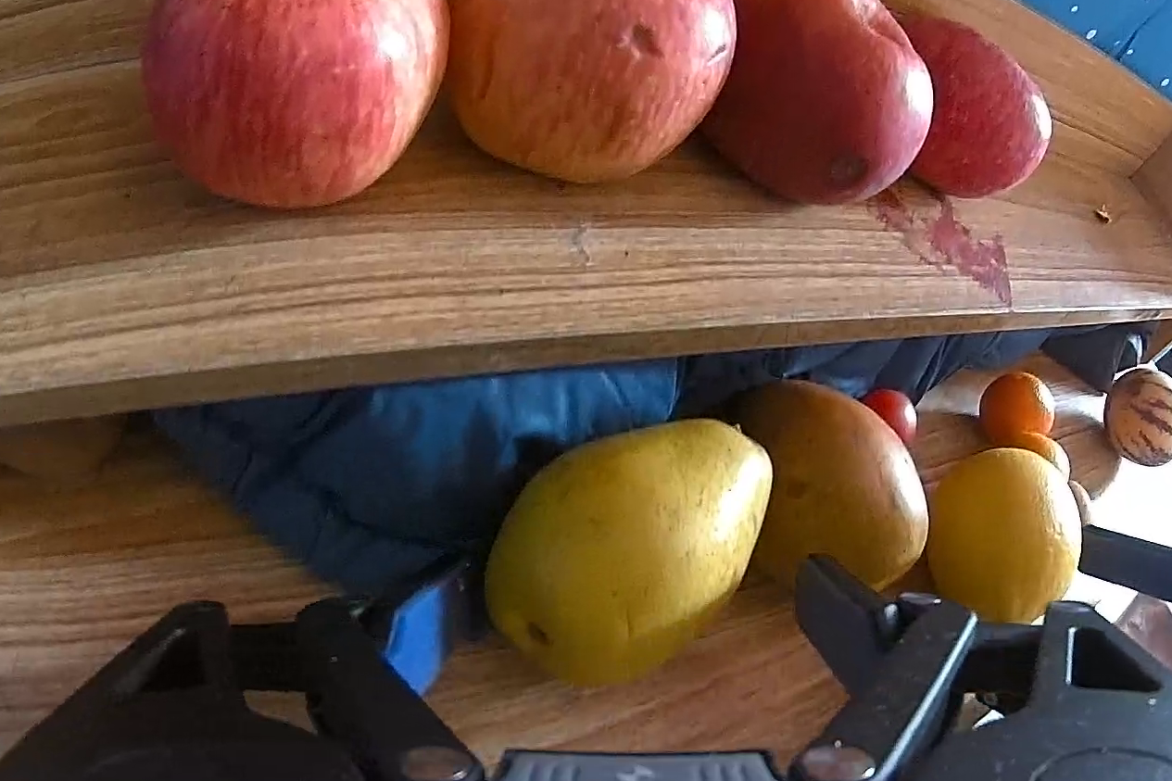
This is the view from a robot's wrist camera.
To line the brown pear at (x=835, y=488) up horizontally with the yellow-green pear at (x=632, y=545) in the image, which way should it slide, left or right?
left

Suppose the image is rotated so its left edge becomes the top edge. Would the yellow-green pear at (x=632, y=545) be above or below the brown pear at (x=835, y=488)?
above

